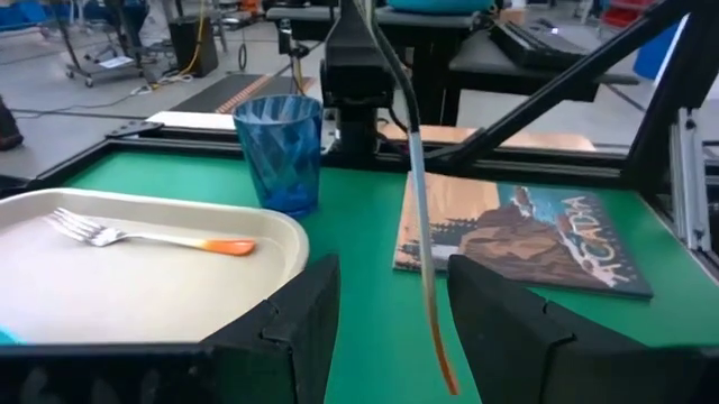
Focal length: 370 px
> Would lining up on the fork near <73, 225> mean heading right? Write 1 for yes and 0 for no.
0
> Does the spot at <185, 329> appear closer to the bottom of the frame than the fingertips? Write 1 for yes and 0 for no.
1
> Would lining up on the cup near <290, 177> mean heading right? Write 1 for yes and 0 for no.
0
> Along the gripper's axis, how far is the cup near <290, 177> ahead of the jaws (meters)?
0.265
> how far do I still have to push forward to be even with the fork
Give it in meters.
0.252
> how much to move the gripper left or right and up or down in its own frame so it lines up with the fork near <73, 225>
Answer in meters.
left: 0.316 and down: 0.094
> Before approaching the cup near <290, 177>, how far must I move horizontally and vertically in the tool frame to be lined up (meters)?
left: 0.085 and down: 0.046
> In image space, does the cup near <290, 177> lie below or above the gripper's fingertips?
above
